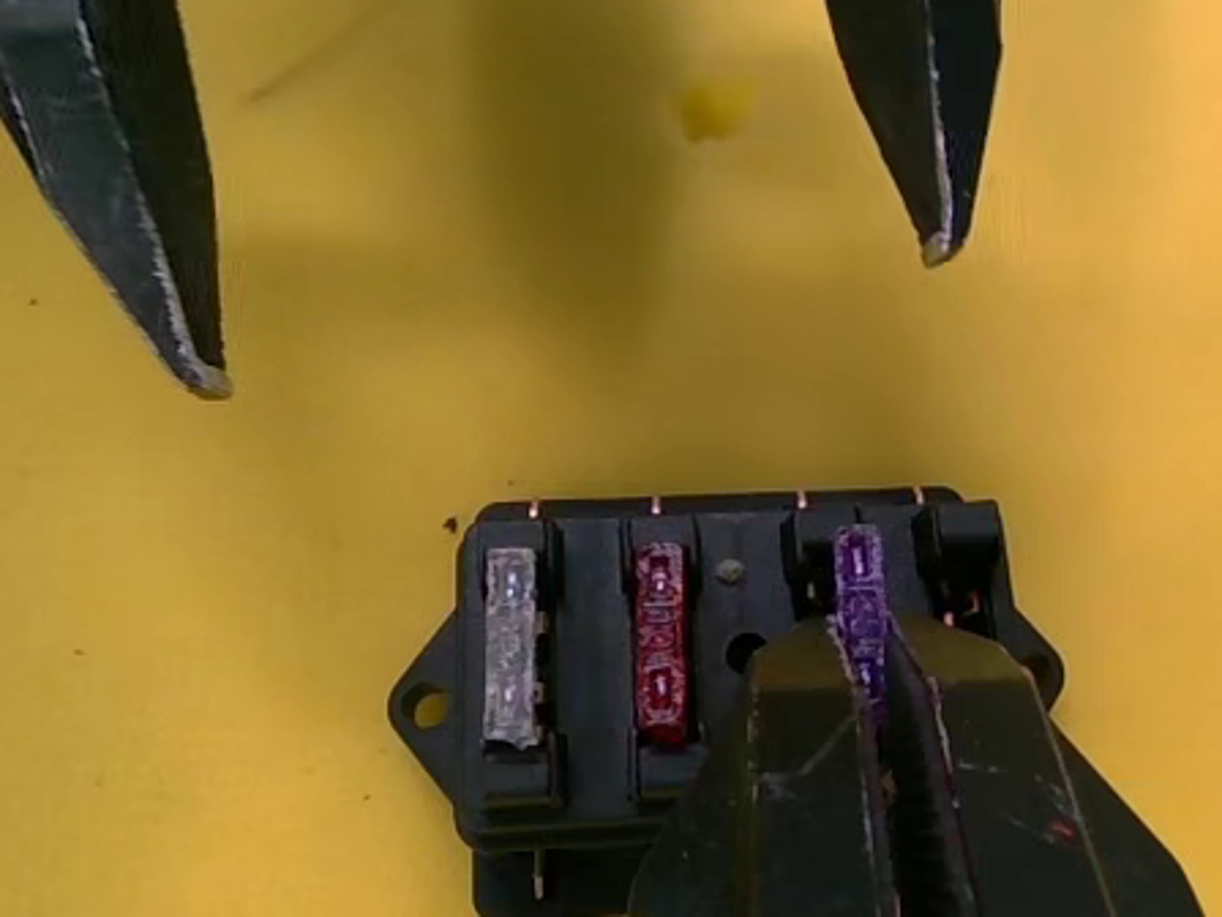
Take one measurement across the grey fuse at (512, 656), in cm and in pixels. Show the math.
True span: about 2.3 cm
Edge pixels: (512, 547), (512, 746)
Span in the image = 746 - 547 = 199 px
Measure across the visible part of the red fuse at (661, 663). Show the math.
True span: about 2.3 cm
Edge pixels: (661, 544), (661, 743)
Span in the image = 743 - 544 = 199 px
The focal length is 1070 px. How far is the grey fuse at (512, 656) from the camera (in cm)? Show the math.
Depth = focal length * true span / span in the image = 1070 * 2.3 / 199 = 12.4 cm
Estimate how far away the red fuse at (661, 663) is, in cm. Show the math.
Depth = focal length * true span / span in the image = 1070 * 2.3 / 199 = 12.4 cm
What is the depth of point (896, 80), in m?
0.11
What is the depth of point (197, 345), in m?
0.10
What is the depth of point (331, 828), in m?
0.12
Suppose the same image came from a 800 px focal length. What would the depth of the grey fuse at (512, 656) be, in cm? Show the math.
Depth = focal length * true span / span in the image = 800 * 2.3 / 199 = 9.2 cm
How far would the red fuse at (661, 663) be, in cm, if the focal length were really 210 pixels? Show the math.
Depth = focal length * true span / span in the image = 210 * 2.3 / 199 = 2.4 cm
